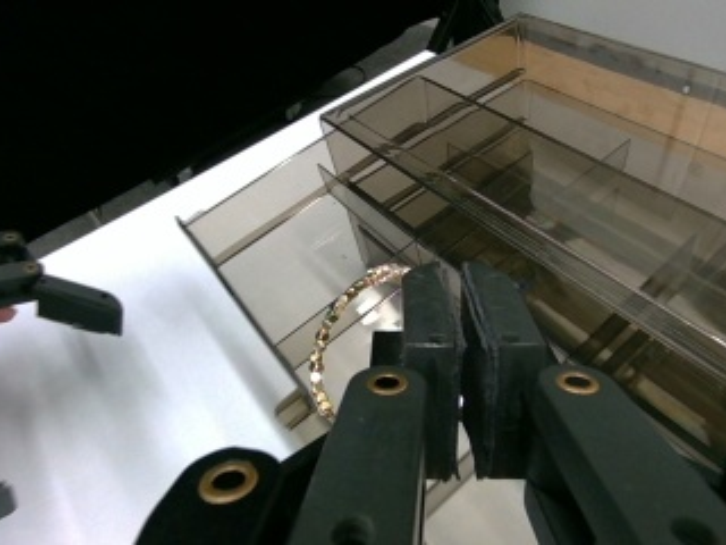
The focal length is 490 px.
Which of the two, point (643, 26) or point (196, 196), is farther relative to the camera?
point (643, 26)

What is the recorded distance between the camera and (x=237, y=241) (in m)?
0.233

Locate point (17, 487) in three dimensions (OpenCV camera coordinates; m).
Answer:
(-0.172, 0.107, 0.262)

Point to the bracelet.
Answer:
(341,330)

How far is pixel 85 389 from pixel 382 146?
22.1cm

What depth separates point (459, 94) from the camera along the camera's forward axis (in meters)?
0.258

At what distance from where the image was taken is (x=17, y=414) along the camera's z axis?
0.293 m

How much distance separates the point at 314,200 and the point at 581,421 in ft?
0.668

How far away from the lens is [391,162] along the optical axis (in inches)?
8.04

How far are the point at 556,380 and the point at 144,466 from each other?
9.59 inches

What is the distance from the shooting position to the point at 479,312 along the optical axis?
0.088m

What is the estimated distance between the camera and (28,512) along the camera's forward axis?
25.2cm

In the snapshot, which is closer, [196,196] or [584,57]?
[584,57]

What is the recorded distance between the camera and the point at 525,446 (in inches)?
2.98

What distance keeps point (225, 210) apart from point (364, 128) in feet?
0.238

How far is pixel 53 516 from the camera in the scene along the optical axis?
0.248 meters

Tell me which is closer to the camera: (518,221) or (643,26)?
(518,221)

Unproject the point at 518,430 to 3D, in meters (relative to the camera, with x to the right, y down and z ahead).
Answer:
(0.025, 0.025, 0.076)
